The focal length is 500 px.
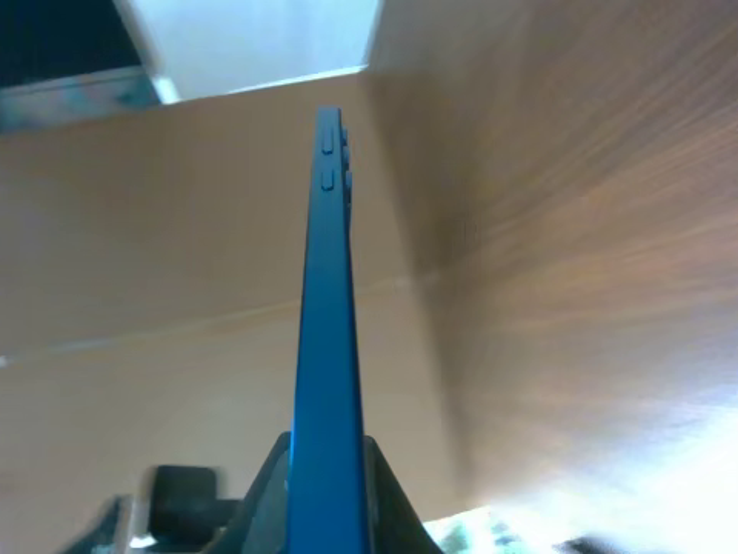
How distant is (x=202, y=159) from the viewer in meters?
0.88

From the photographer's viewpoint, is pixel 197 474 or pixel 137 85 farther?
pixel 137 85

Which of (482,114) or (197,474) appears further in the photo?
(482,114)

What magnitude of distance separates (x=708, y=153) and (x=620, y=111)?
0.07m

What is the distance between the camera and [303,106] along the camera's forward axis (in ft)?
3.02

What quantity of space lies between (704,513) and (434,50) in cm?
53.9

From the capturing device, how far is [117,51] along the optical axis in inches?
34.62

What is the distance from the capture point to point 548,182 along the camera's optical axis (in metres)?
0.44

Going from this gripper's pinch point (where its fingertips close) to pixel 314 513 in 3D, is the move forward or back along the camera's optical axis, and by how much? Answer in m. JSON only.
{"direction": "back", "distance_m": 0.032}

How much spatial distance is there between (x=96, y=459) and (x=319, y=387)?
2.894 ft

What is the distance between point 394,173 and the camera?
2.946ft

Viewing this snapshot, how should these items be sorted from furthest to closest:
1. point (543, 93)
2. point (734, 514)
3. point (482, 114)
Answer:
point (482, 114), point (543, 93), point (734, 514)

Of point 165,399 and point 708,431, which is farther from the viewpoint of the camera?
point 165,399

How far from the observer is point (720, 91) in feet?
0.89

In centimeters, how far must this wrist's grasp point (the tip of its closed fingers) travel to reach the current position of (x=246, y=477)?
79.7

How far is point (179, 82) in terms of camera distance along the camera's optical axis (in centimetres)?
86.6

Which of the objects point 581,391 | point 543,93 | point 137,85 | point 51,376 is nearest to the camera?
point 543,93

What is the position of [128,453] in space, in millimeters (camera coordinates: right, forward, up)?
(-397, 796, -290)

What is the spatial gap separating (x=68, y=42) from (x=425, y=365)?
86.9cm

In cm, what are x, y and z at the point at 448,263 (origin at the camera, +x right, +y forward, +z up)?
(11.2, 72.4, 1.9)

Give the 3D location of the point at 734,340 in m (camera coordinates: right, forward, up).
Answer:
(0.207, 0.294, -0.036)

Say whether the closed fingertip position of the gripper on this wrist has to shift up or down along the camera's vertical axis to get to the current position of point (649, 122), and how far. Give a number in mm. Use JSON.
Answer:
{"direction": "up", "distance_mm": 131}

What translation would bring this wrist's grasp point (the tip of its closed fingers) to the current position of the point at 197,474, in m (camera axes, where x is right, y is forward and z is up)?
(-0.096, 0.197, -0.083)

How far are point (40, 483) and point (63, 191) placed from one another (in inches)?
19.49

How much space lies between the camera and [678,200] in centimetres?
31.1

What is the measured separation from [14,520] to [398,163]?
34.13 inches

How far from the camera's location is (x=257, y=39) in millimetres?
800
